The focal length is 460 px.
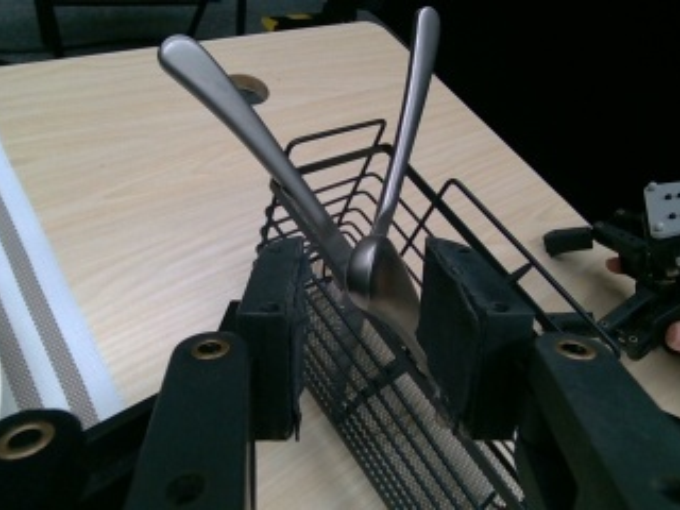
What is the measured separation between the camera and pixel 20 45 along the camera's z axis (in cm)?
128.9

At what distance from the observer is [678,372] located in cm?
39.9

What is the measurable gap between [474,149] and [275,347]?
1.543ft

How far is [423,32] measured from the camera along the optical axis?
0.762 feet

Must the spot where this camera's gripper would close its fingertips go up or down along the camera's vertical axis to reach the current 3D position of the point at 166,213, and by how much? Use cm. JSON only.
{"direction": "up", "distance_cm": 3.9}

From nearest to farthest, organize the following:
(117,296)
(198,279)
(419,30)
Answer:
(419,30) → (117,296) → (198,279)

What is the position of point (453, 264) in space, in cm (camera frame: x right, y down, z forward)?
(2.3, 0.2, 9.4)

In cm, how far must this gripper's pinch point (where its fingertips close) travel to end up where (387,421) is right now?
20.1

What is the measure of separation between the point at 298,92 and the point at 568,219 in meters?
0.306

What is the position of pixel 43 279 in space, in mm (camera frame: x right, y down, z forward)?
(-193, 16, 292)

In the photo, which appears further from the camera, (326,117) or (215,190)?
(326,117)

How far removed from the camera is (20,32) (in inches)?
51.77

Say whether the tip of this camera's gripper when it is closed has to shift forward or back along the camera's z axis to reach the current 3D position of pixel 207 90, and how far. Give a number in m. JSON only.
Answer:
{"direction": "forward", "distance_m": 0.070}

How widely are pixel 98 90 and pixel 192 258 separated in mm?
195

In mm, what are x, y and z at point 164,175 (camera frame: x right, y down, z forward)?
(-141, -64, 368)

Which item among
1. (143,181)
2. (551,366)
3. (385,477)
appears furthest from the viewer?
(143,181)

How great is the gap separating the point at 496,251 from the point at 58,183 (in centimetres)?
36.2

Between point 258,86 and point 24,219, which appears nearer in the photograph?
point 24,219

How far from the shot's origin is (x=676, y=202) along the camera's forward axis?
0.312 m

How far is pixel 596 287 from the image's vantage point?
0.427 metres

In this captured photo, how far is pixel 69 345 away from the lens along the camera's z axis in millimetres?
274

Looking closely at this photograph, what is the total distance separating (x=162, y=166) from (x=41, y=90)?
0.130m

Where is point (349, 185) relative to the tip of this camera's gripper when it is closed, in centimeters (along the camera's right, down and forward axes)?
(0.2, -7.0, 30.4)

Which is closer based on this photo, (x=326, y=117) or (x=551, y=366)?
(x=551, y=366)

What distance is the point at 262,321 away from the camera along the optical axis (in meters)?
0.075

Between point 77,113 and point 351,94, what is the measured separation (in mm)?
268

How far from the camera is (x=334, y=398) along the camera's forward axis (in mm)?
286
